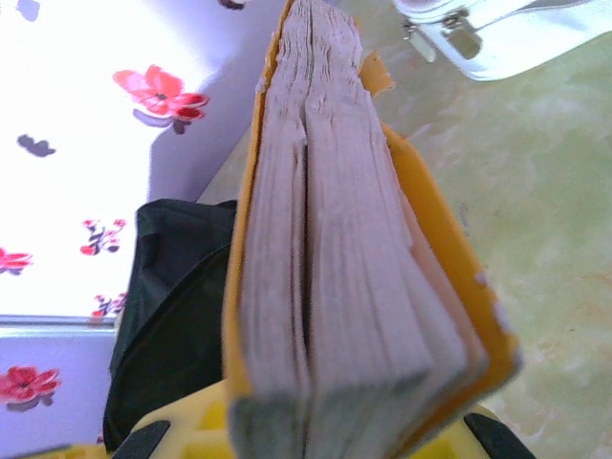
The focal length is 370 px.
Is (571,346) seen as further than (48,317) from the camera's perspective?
No

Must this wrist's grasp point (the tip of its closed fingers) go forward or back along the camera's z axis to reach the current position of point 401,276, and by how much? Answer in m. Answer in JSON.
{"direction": "back", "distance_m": 0.036}

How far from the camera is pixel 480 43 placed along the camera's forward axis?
215 millimetres

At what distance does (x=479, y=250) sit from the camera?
0.250 meters

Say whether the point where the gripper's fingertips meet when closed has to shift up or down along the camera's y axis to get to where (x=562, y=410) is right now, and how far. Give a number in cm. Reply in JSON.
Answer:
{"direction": "down", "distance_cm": 6.2}

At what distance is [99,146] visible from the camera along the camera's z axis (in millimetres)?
505

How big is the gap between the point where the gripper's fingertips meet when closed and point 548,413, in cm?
18.6

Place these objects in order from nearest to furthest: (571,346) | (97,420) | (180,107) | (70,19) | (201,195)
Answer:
(571,346) < (70,19) < (180,107) < (201,195) < (97,420)

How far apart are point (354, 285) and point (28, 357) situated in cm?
93.0

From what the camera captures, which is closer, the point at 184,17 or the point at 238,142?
the point at 184,17

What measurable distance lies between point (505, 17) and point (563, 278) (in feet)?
0.487

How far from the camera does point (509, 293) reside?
23.2 cm

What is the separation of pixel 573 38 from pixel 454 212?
123 mm

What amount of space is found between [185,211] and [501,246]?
334 millimetres

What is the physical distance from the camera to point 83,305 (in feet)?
2.592

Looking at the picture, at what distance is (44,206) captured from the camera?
21.93 inches

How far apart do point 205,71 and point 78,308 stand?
611mm

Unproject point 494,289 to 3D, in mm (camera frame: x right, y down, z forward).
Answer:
(120, 38, 238)

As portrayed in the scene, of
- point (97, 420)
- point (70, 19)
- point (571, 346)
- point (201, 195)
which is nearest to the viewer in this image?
point (571, 346)

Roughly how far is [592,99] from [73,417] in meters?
0.929

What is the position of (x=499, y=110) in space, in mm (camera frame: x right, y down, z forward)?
(133, -83, 257)

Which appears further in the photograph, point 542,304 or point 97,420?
point 97,420

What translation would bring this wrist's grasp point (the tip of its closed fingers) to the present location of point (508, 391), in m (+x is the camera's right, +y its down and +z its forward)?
(0.119, 0.061, 0.130)

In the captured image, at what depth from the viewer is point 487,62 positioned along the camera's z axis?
0.238 metres

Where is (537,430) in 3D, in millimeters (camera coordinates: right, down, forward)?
(129, 113, 208)

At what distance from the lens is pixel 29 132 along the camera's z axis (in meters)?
0.462

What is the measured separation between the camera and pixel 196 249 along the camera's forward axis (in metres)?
0.406
